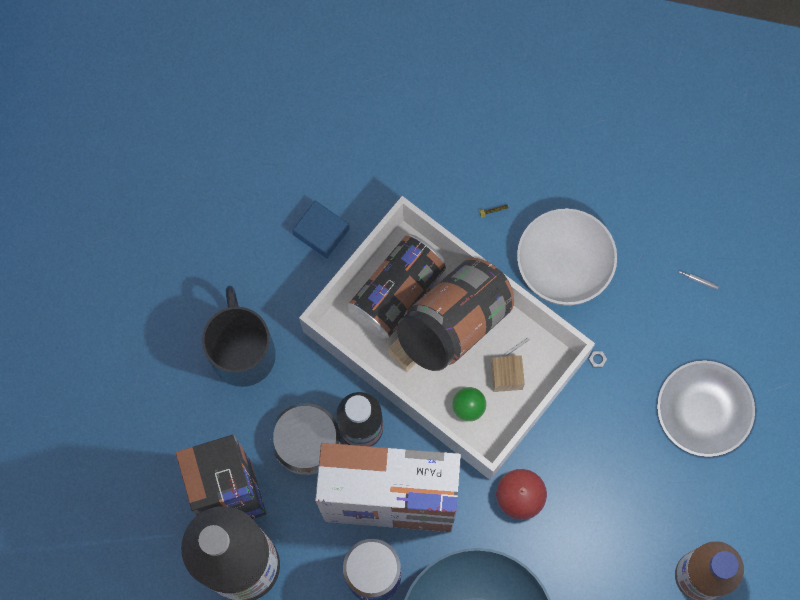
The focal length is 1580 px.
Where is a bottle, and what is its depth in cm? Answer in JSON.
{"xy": [230, 554], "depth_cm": 165.4}
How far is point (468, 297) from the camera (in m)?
1.883
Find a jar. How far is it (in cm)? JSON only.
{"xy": [455, 314], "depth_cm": 186.4}
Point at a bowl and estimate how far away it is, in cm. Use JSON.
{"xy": [567, 257], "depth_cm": 201.7}
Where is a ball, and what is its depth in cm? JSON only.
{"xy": [469, 404], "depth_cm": 192.9}
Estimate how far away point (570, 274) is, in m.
2.012
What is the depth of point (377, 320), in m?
1.935
